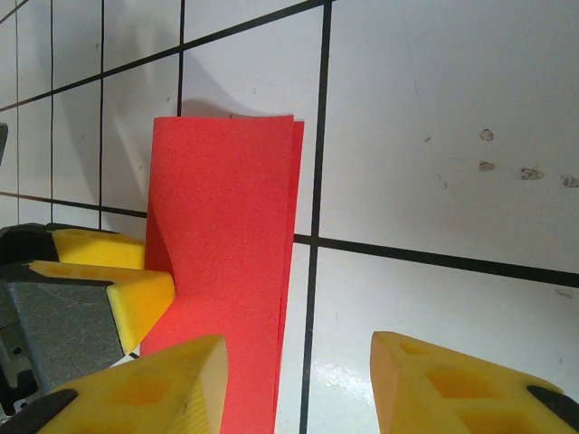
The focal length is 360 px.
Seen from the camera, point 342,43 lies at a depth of 14.1 cm.
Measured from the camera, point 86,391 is 6.5 cm away.
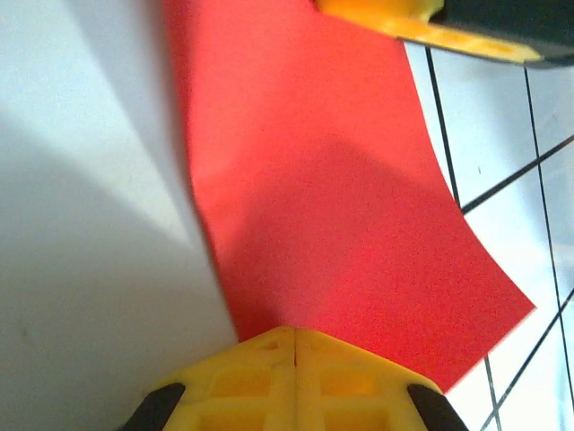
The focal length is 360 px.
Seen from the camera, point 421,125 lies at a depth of 13.4 cm.
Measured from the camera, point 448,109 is 14.9 cm away.
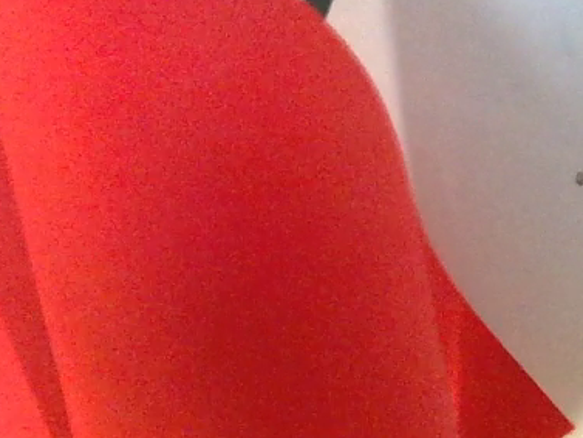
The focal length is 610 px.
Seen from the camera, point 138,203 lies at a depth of 9.4 cm.
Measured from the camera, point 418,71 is 9.1 cm away.
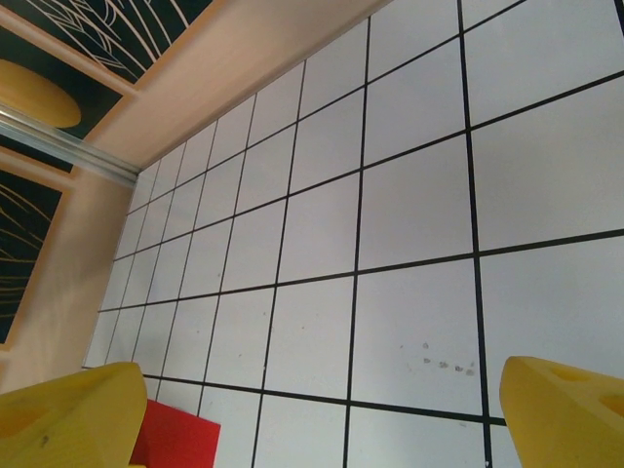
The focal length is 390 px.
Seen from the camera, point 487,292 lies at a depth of 24.1 cm.
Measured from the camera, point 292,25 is 49.1 cm away.
